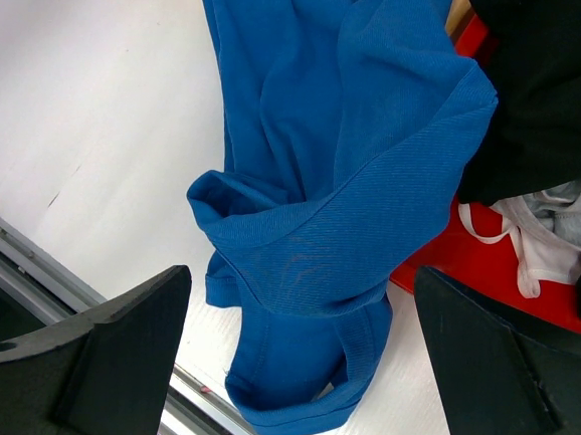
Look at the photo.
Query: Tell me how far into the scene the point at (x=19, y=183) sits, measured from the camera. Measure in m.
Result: approx. 0.381 m
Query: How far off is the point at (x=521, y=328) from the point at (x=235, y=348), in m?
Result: approx. 0.263 m
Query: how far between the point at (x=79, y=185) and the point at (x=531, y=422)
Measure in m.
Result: approx. 0.388 m
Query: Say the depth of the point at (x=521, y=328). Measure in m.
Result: approx. 0.084 m
